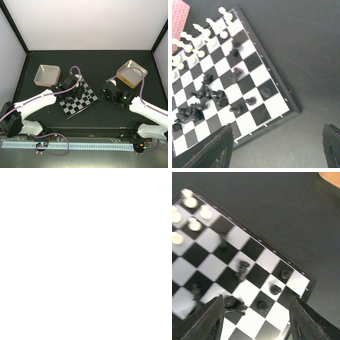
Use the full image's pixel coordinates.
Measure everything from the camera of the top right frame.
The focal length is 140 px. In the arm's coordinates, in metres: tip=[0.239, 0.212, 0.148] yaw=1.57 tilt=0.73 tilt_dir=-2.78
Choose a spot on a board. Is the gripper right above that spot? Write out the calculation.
Board: pixel (276, 100)
Going straight down, the gripper lands at: (303, 122)
Gap right in the picture: about -0.042 m
Gap up in the picture: about 0.036 m
Picture right, in the arm's axes = (cos(yaw), sin(yaw)) = (cos(1.57), sin(1.57)) = (0.001, 1.000)
Picture up, in the arm's axes = (-sin(yaw), cos(yaw)) = (-1.000, 0.001)
Move = gap right * picture right + gap up * picture up = -0.042 * (0.001, 1.000) + 0.036 * (-1.000, 0.001) = (-0.036, -0.042) m
Goal = tip + move = (0.239, 0.212) + (-0.036, -0.042) = (0.203, 0.170) m
Length of the move = sqrt((-0.036)^2 + (-0.042)^2) = 0.055 m
Lined up (within 0.02 m)? 0.055 >= 0.02, so no
